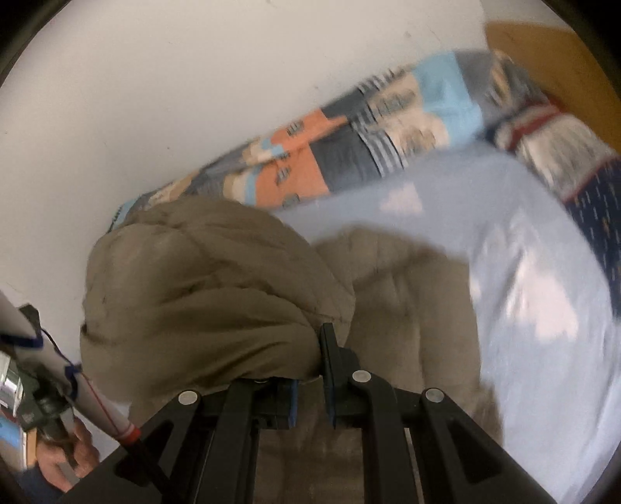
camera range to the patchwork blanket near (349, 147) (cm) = 47
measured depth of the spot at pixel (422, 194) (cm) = 41
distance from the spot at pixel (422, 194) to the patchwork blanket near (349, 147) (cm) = 18
